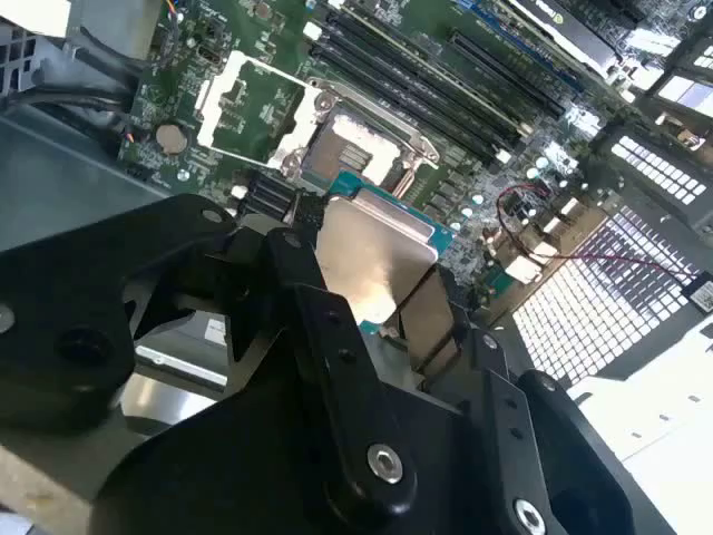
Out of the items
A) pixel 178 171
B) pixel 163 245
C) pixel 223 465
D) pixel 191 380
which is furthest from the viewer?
pixel 178 171

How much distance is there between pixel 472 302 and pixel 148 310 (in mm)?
315

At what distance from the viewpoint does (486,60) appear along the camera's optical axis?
27.1 centimetres

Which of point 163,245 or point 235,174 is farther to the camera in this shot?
point 235,174

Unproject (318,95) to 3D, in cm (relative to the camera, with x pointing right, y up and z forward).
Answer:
(-2.4, 10.9, 27.9)

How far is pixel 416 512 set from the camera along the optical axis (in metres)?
0.062

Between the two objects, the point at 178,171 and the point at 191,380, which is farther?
the point at 178,171

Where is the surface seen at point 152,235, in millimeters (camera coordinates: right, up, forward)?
(-41, 6, 88)

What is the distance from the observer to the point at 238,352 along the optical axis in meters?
0.101

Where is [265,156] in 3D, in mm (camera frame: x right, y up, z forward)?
(-63, 77, 309)

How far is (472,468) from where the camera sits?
0.245ft

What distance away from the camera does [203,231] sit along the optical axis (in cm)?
9.7

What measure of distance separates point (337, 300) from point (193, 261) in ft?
0.106

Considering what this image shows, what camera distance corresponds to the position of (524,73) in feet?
0.911

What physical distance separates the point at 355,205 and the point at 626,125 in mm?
251

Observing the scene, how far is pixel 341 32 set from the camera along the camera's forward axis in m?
0.261

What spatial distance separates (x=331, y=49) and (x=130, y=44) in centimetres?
13.1

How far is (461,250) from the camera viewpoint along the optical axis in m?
0.355

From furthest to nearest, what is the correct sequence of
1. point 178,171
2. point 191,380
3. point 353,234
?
1. point 178,171
2. point 191,380
3. point 353,234

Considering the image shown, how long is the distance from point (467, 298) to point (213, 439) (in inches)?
13.35

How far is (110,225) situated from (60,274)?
1.8cm

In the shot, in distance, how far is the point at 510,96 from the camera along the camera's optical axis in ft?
0.933
